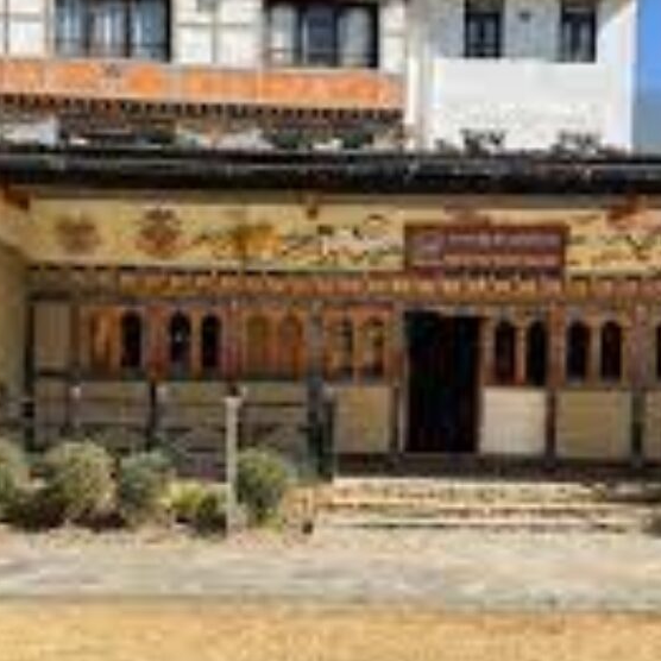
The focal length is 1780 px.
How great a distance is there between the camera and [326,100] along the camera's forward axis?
36041 millimetres

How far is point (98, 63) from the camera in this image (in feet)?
118

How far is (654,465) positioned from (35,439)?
8574 millimetres

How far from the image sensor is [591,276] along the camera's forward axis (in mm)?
24628

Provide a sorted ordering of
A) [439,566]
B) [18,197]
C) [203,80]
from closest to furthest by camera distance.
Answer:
[439,566] < [18,197] < [203,80]

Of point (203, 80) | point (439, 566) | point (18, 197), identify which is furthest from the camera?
point (203, 80)

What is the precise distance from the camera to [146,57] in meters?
36.3

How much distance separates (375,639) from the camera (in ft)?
46.5

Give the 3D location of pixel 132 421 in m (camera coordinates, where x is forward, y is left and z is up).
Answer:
(24.56, 2.74, -1.26)

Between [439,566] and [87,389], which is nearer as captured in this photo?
[439,566]

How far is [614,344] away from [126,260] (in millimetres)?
6932

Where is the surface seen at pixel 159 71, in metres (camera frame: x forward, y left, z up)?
(36.02, 3.45, 5.23)

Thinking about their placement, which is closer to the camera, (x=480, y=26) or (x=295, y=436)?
(x=295, y=436)

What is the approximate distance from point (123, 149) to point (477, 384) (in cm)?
607

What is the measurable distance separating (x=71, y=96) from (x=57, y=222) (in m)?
12.0

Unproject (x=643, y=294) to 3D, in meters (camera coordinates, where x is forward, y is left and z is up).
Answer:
(24.69, -4.34, 0.50)

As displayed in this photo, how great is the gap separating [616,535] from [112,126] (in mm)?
17877

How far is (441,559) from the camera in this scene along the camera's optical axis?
61.2 feet

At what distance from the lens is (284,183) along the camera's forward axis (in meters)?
24.3

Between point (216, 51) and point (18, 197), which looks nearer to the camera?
point (18, 197)

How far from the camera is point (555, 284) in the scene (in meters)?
24.7

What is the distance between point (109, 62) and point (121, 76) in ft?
1.29

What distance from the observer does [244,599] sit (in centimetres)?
1583
